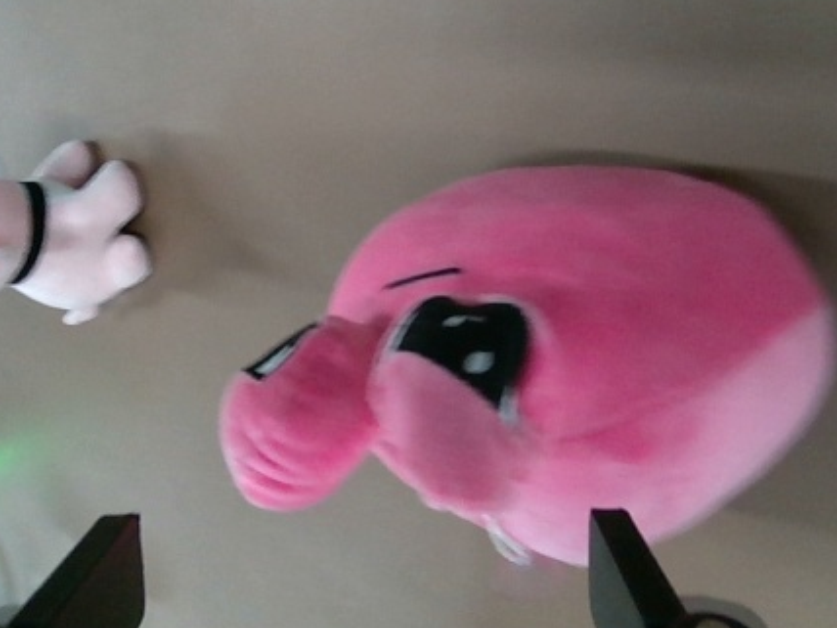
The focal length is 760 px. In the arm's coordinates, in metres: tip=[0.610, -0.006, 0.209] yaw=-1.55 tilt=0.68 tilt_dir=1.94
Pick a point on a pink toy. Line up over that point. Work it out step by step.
Pink toy: pixel (585, 353)
Where the gripper would land: (447, 454)
Error right in the image: about 0.017 m
Error up in the image: about 0.016 m
Image right, in the arm's axes = (cos(yaw), sin(yaw)) = (cos(-1.55), sin(-1.55)) = (0.021, -1.000)
Image up, in the arm's axes = (-sin(yaw), cos(yaw)) = (1.000, 0.021)
Move = error right * image right + error up * image up = 0.017 * (0.021, -1.000) + 0.016 * (1.000, 0.021) = (0.016, -0.017) m
Goal = tip + move = (0.610, -0.006) + (0.016, -0.017) = (0.626, -0.023) m
Distance to move = sqrt(0.016^2 + (-0.017)^2) = 0.023 m
Lined up to begin with (within 0.02 m)? 0.023 >= 0.02, so no
